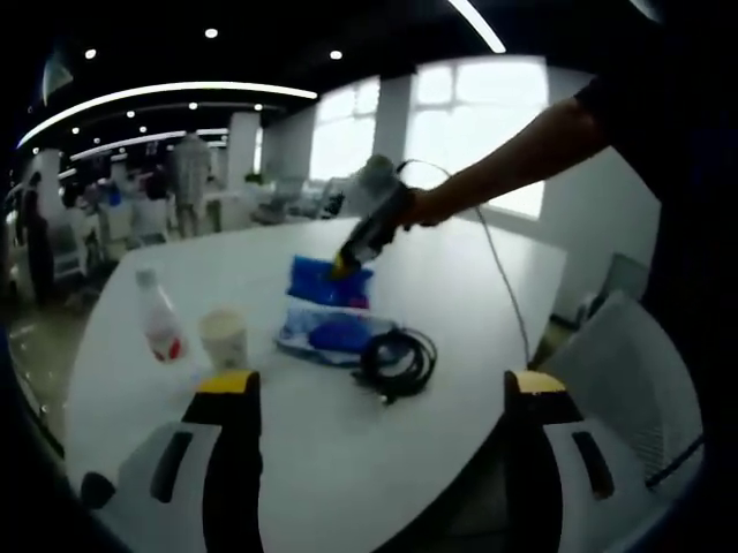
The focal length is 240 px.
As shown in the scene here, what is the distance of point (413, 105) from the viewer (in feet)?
8.582

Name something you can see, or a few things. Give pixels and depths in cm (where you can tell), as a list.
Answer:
- blue pack (329,280): 36.9 cm
- paper cup (224,338): 24.0 cm
- coiled black cable (398,360)
- small bottle (159,317)
- white round table (173,403)

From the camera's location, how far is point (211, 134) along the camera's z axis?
405.2cm

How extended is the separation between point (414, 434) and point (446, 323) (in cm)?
27.2

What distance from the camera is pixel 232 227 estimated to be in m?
2.740

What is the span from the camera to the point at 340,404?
0.270 metres

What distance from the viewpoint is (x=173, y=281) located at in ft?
1.591

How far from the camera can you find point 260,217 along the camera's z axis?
272.2cm

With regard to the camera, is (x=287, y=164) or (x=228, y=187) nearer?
(x=228, y=187)

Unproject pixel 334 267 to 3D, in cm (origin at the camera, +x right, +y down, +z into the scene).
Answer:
(-6.6, -0.6, 36.5)

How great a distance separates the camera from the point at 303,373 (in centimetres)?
31.1

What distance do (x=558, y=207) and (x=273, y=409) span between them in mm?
2487

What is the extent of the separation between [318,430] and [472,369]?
24.9cm

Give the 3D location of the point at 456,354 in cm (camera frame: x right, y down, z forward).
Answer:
(13.1, 13.9, 38.3)

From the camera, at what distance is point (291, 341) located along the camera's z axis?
0.352 m

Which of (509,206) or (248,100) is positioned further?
(248,100)

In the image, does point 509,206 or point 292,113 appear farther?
point 292,113

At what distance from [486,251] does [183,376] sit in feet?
3.781
